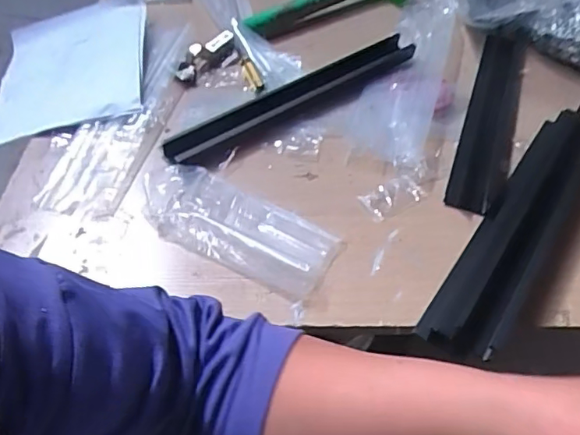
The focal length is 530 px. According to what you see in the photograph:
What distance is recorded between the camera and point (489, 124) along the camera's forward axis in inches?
26.93

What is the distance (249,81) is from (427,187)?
27.9cm

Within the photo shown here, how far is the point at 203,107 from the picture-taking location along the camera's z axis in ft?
2.215

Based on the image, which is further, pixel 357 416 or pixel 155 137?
pixel 155 137

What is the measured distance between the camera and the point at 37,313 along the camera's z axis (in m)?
0.248

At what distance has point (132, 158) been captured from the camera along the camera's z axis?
23.86 inches

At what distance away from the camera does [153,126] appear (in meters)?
0.648

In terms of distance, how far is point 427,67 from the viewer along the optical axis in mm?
748

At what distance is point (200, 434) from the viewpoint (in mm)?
303

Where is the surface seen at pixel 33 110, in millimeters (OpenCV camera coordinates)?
(-340, -142, 702)

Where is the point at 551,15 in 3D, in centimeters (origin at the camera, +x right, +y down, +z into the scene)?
(37.9, -29.3, 76.8)

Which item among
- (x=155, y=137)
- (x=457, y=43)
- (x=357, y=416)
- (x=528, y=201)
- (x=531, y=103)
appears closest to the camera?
(x=357, y=416)

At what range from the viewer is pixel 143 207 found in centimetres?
55.1

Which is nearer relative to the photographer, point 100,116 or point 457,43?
point 100,116

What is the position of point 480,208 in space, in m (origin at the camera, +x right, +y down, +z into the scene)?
(0.205, -0.010, 0.570)

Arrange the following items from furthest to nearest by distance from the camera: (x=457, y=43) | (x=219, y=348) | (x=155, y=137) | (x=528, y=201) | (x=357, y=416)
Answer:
(x=457, y=43)
(x=155, y=137)
(x=528, y=201)
(x=219, y=348)
(x=357, y=416)

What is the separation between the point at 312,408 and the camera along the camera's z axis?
0.956 ft

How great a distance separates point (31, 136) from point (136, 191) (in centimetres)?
18.6

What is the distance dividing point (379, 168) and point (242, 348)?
0.342 metres

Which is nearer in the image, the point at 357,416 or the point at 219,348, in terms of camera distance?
the point at 357,416

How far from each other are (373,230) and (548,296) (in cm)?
17.4

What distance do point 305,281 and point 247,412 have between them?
0.206 meters

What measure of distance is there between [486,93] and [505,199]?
0.759 ft
